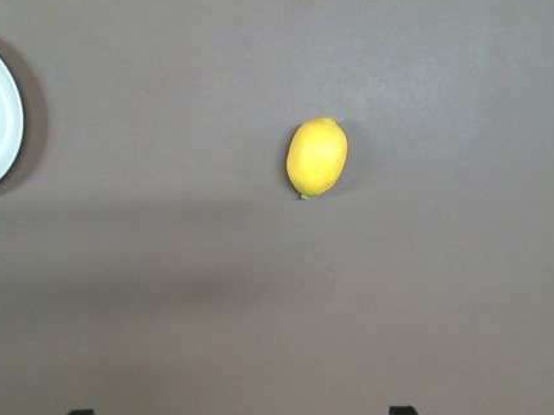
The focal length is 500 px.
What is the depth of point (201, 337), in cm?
62.5
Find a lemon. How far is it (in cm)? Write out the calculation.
Location: (318, 150)
Endpoints: (316, 118), (316, 195)
Apparent size = 195 - 118 = 77 px
Actual size ≈ 8.5 cm
Distance from the camera = focal length × actual size / apparent size = 500 × 8.5 / 77 = 55.2 cm
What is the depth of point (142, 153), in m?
0.59
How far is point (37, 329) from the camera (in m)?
0.63
